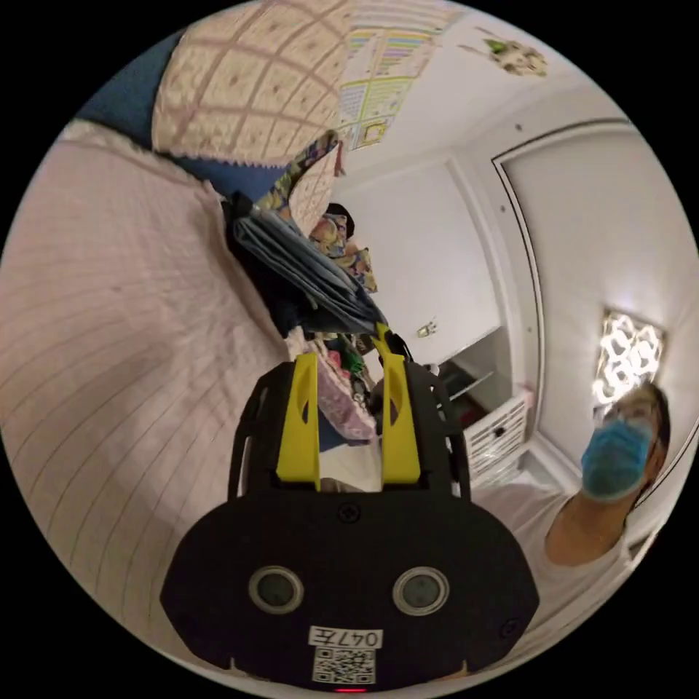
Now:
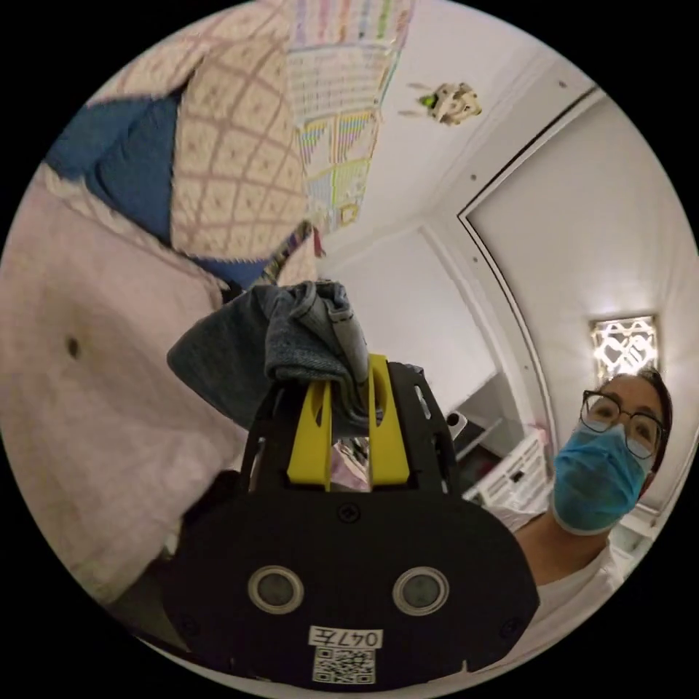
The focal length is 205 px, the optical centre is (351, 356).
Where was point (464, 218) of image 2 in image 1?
[499, 164]
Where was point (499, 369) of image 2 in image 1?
[502, 323]
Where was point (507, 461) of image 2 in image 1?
[493, 416]
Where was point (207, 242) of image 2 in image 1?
[206, 135]
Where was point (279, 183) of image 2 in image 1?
[319, 73]
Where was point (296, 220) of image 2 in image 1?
[324, 126]
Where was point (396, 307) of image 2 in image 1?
[411, 242]
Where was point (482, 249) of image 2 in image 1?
[512, 200]
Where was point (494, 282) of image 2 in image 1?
[516, 238]
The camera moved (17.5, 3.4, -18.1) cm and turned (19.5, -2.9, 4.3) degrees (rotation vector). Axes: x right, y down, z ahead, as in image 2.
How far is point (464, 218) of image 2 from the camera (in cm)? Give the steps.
Same point in image 1: (499, 164)
Lens distortion: too large to triangulate
Depth ≈ 228.6 cm
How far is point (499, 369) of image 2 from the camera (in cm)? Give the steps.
Same point in image 1: (502, 323)
Lens distortion: too large to triangulate
Depth ≈ 308.2 cm
